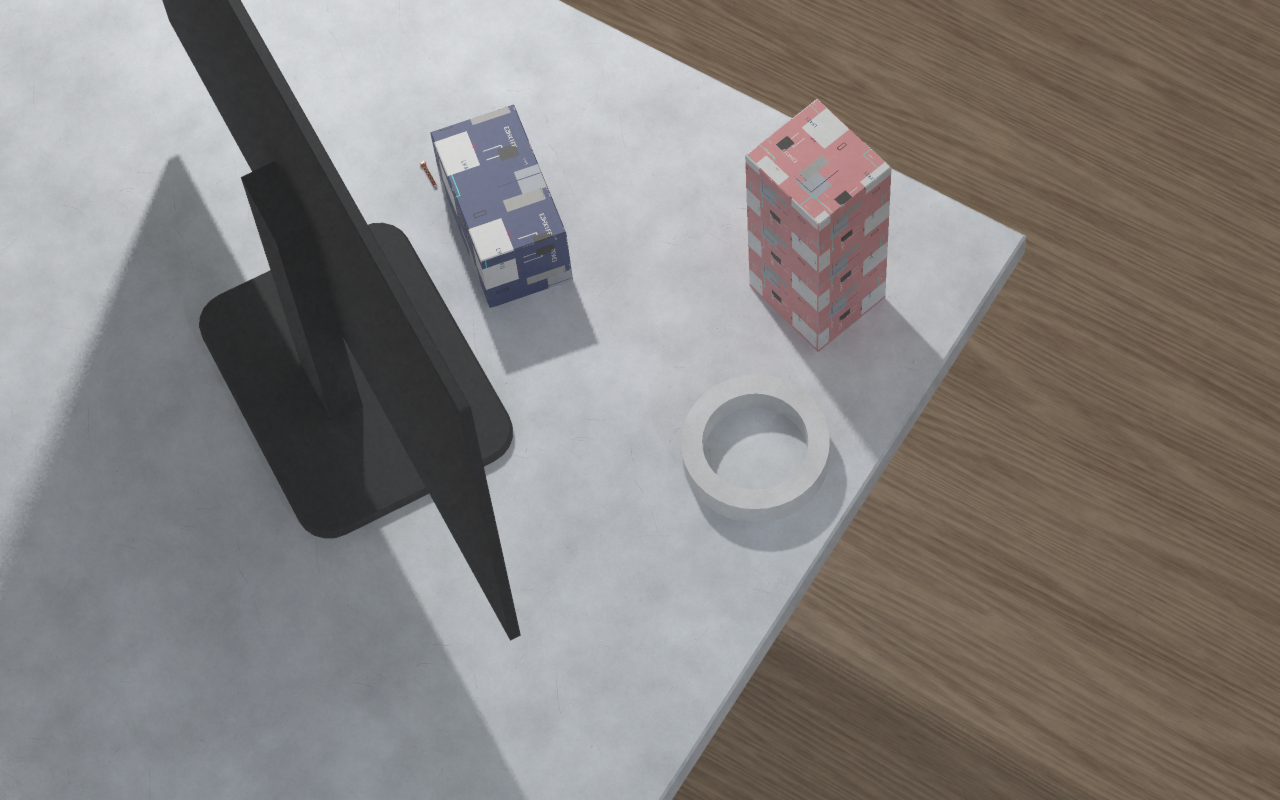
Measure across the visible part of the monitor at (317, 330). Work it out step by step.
Physical size ≈ 17.0 cm
Edge pixels: (226, 383), (425, 269)
Size in the image = √((425 − 226)² + (383 − 269)²) = 229 px
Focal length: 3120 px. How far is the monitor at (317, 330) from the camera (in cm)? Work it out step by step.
Distance from the camera = focal length × physical size / size in the image = 3120 × 17.0 / 229 = 231.6 cm
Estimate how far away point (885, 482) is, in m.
3.040
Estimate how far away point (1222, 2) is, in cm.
326.4
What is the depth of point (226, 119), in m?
2.250
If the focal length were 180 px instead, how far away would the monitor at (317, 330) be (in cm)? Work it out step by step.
Distance from the camera = focal length × physical size / size in the image = 180 × 17.0 / 229 = 13.4 cm
